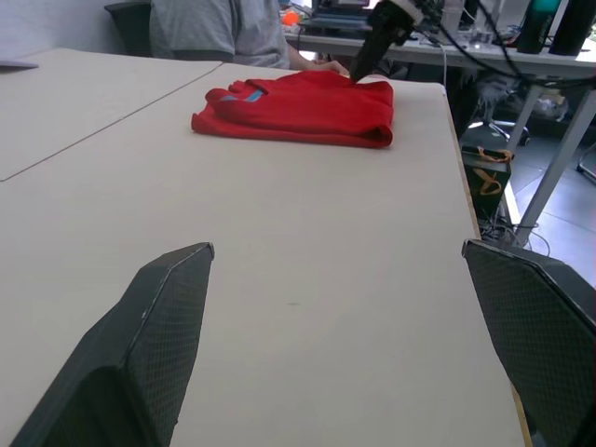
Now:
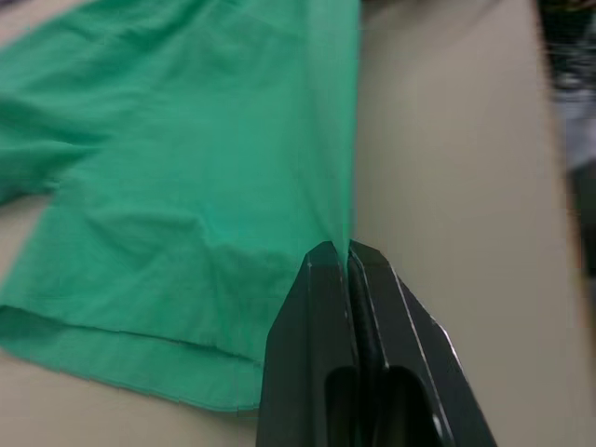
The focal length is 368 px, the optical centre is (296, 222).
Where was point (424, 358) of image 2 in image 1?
on the gripper
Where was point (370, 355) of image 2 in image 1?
on the gripper
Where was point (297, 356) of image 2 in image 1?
on the gripper
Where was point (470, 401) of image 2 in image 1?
on the gripper
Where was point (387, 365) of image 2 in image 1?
on the gripper
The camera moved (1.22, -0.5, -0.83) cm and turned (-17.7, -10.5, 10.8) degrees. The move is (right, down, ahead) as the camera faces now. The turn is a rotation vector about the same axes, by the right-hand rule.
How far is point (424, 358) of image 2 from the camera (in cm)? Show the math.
Same point in image 1: it moves with the camera, so can't triangulate
Depth by eye: about 5.8 cm
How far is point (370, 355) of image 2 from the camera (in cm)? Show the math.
Same point in image 1: it moves with the camera, so can't triangulate
Depth by eye: about 6.0 cm
